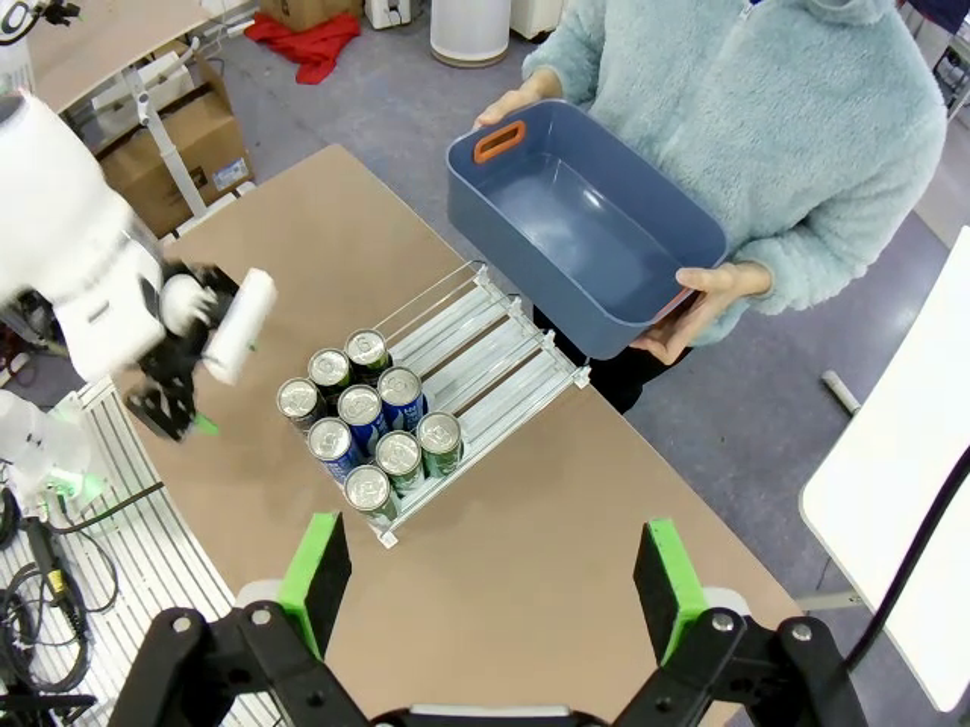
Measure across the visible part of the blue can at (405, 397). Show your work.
Actual size ~ 4.8 cm
Edges: (382, 405), (421, 393)
Size in pixels = sqrt((421 - 382)**2 + (405 - 393)**2) = 41 px
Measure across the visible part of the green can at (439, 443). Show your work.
Actual size ~ 4.5 cm
Edges: (422, 447), (460, 440)
Size in pixels = sqrt((460 - 422)**2 + (447 - 440)**2) = 39 px
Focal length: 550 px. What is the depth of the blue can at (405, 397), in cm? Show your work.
Depth = focal length * actual size / size in pixels = 550 * 4.8 / 41 = 64.4 cm
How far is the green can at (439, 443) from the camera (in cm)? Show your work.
Depth = focal length * actual size / size in pixels = 550 * 4.5 / 39 = 63.5 cm
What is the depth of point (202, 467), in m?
0.726
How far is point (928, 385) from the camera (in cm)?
85.5
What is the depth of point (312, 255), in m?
0.879
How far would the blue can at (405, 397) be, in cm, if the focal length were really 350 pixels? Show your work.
Depth = focal length * actual size / size in pixels = 350 * 4.8 / 41 = 41.0 cm
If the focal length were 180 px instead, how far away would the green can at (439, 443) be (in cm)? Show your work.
Depth = focal length * actual size / size in pixels = 180 * 4.5 / 39 = 20.8 cm
